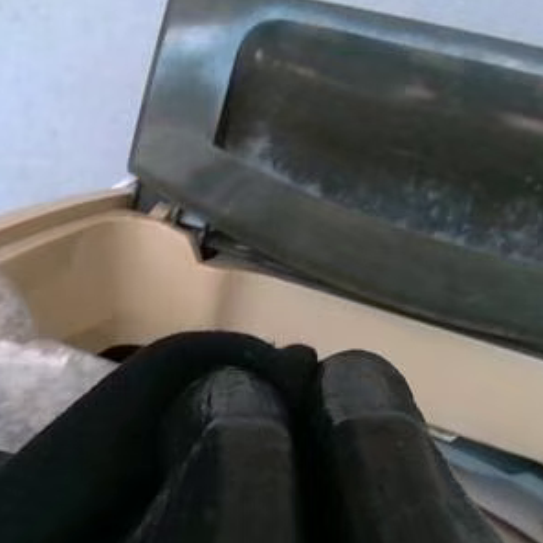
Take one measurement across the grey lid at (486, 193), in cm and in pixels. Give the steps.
Real span ≈ 17.7 cm
Edges: (458, 324), (520, 45)
Span in the image = √((520 − 458)² + (324 − 45)²) = 286 px
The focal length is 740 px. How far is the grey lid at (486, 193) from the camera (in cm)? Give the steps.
Distance from the camera = focal length × real span ÷ span in the image = 740 × 17.7 ÷ 286 = 45.8 cm
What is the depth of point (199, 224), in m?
0.498
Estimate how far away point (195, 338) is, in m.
0.105
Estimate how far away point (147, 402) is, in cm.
9.7
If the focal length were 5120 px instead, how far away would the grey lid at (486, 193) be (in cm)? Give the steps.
Distance from the camera = focal length × real span ÷ span in the image = 5120 × 17.7 ÷ 286 = 316.9 cm
